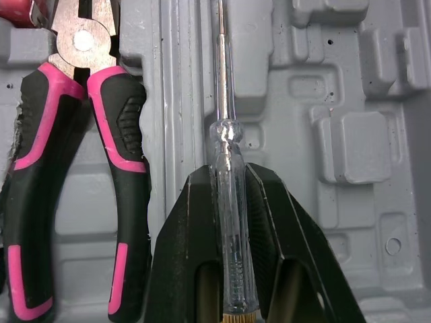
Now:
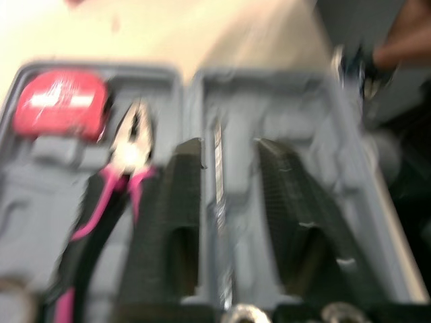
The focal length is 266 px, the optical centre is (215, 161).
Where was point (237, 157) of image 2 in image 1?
[250, 42]
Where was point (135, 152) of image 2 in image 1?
[90, 39]
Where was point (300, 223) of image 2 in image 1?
on the gripper
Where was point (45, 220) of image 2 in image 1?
out of view
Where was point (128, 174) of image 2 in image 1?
[83, 72]
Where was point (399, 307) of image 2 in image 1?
on the gripper
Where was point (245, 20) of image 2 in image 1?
out of view
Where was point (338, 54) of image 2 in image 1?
out of view
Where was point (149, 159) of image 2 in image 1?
[114, 47]
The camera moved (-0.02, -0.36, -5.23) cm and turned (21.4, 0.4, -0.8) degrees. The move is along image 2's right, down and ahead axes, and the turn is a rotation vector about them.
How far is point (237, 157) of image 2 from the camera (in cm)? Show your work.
Same point in image 1: (250, 42)
Lens distortion: small
With the camera's turn undone = (250, 42) rotated by (-21.4, -0.4, 0.8) degrees = (246, 149)
Disparity in x = 246 - 237 = 9 px, too small to triangulate
Depth ~ 17.1 cm
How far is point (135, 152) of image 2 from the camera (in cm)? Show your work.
Same point in image 1: (90, 39)
Lens distortion: small
With the camera's turn undone = (90, 39) rotated by (-21.4, -0.4, 0.8) degrees = (100, 144)
Disparity in x = 100 - 135 = -35 px
Pixels from centre = 100 - 215 = -115 px
Depth = (focal length * move right - pixels from centre * move ahead) / disparity = (266 * (-0.02) - (-115) * (-5.23)) / (-35) = (-5.32 - 601.45) / (-35) = -606.77 / (-35) = 17.3 cm
